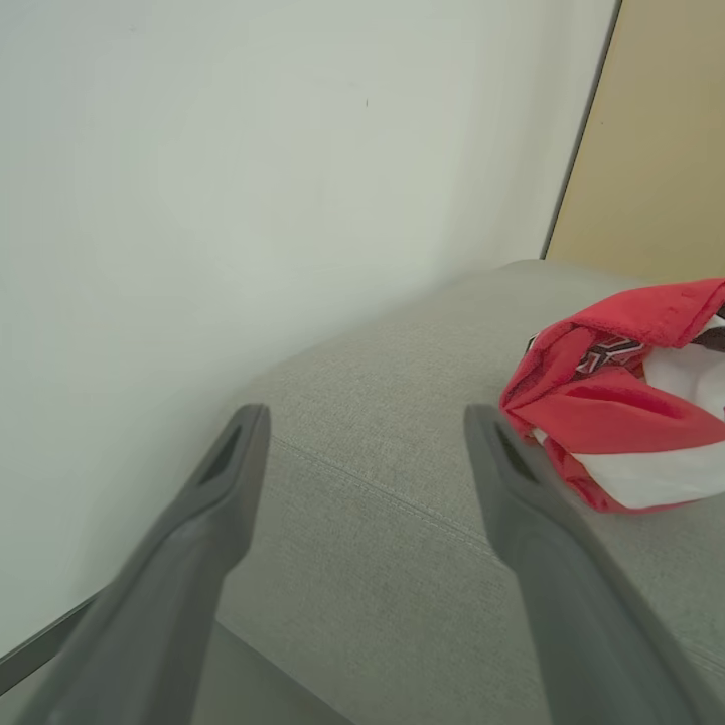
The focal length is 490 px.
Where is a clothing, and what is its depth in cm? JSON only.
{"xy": [653, 414], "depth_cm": 29.7}
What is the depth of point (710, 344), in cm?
31.8
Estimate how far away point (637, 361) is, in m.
0.34
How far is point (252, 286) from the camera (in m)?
0.56
